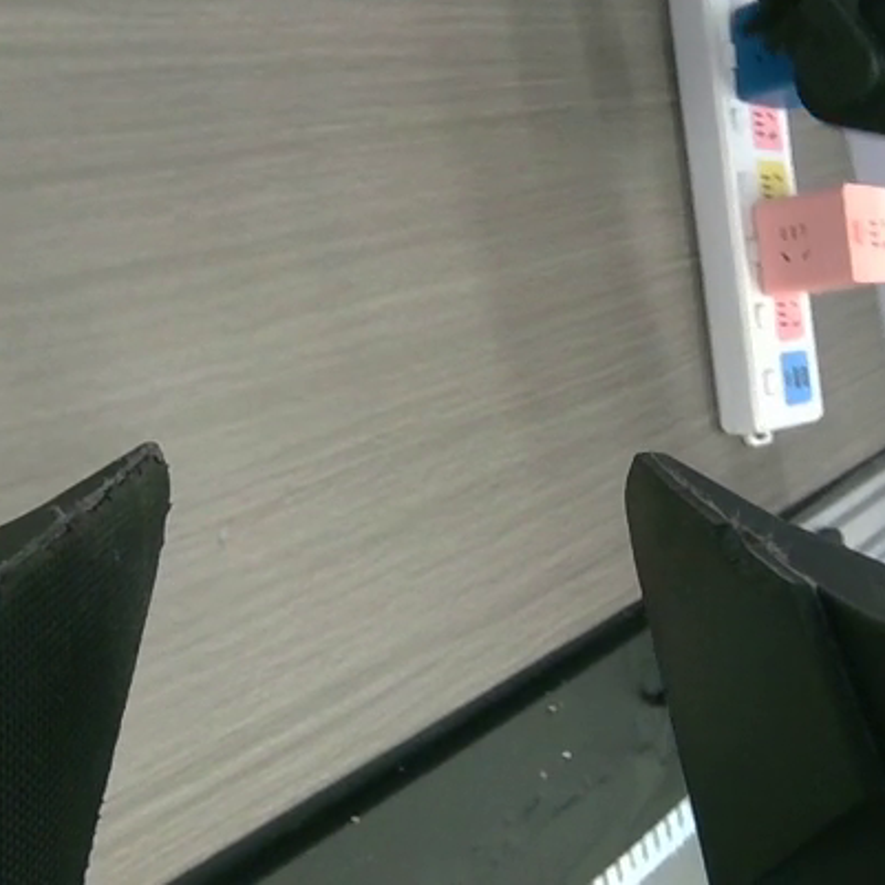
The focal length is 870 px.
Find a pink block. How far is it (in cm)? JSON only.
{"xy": [830, 239], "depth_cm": 51.0}
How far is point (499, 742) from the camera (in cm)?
42.7
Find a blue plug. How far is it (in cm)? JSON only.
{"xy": [762, 73], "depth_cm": 53.0}
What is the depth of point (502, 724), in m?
0.429
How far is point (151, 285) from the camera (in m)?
0.343
